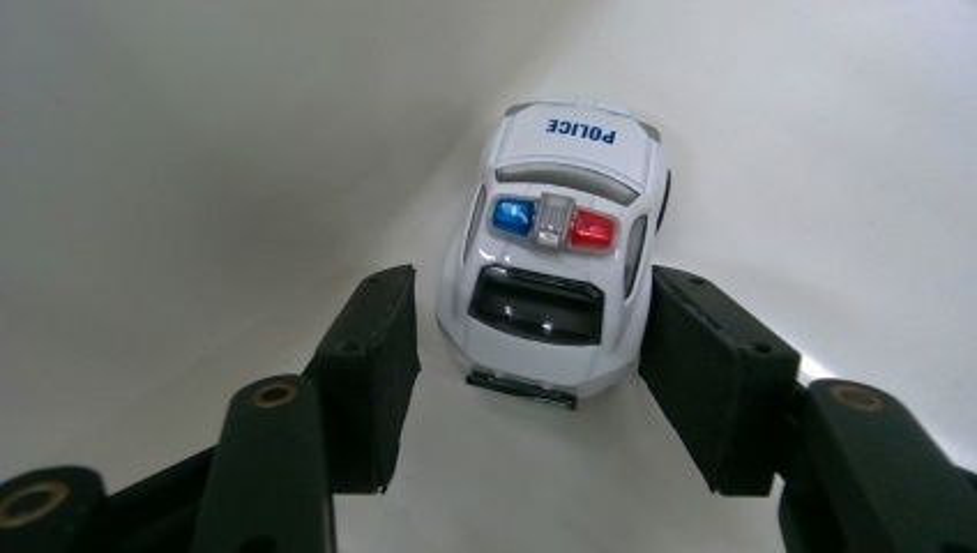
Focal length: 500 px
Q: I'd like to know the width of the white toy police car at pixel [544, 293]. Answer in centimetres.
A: 3 cm
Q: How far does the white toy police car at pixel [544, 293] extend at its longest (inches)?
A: 2 in
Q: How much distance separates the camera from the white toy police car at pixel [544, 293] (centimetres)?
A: 9 cm
